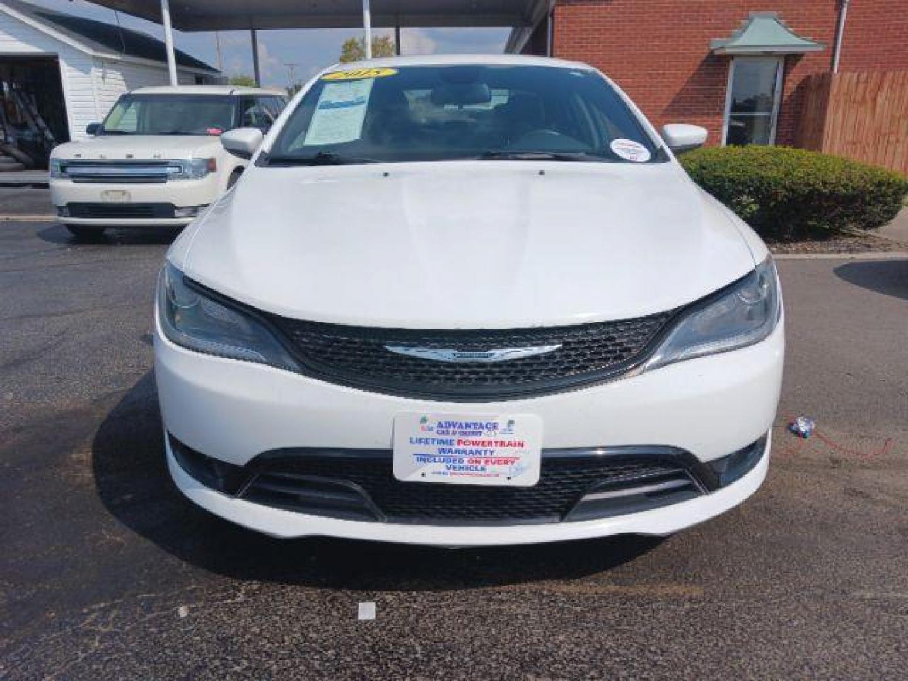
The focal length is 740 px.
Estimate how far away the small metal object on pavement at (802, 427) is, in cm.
333.0
